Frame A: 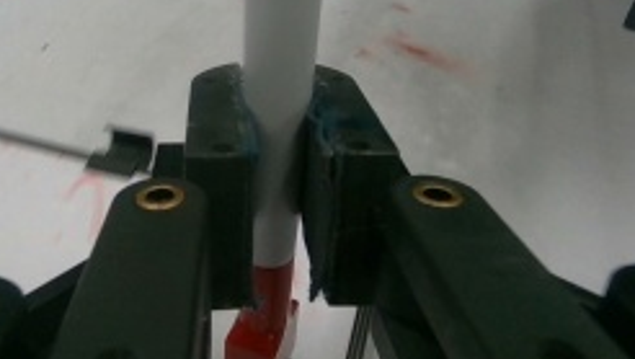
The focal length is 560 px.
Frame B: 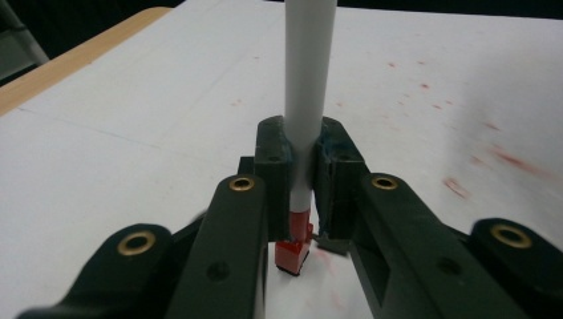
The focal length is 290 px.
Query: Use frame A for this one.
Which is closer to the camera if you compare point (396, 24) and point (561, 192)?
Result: Point (561, 192)
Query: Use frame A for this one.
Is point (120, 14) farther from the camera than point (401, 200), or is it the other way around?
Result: Point (120, 14)
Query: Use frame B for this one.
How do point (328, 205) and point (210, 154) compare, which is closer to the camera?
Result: Point (328, 205)
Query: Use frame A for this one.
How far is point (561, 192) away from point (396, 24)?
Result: 10.0 cm
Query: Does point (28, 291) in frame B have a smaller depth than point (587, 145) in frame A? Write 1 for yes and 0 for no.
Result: 1
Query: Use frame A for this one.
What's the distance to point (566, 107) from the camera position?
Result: 21.2 cm
